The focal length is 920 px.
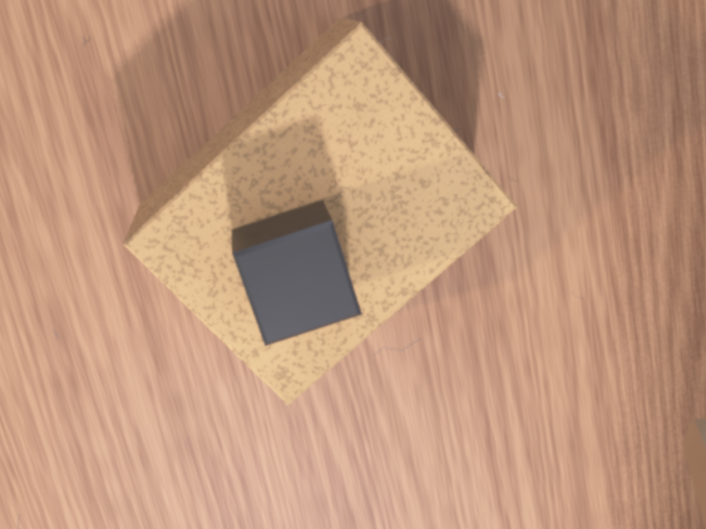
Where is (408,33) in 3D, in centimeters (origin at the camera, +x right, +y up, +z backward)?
(1.7, 7.0, -28.0)

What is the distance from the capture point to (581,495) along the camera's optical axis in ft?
1.095

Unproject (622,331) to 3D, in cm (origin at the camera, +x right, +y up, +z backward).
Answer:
(9.2, -2.3, -31.8)

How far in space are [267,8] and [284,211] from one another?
7.0 cm

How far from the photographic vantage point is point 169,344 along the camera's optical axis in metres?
0.297

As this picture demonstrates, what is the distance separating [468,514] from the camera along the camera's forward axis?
1.083 ft

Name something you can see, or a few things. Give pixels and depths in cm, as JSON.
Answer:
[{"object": "box", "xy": [342, 159], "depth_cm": 23.9}, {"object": "cube", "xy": [294, 272], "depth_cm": 22.0}]

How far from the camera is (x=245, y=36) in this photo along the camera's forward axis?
0.898ft

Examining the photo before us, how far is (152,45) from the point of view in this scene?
27.1cm

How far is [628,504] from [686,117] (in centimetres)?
14.0

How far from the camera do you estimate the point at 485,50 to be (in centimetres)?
28.5

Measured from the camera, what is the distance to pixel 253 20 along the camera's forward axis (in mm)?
273

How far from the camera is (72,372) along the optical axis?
0.296 metres
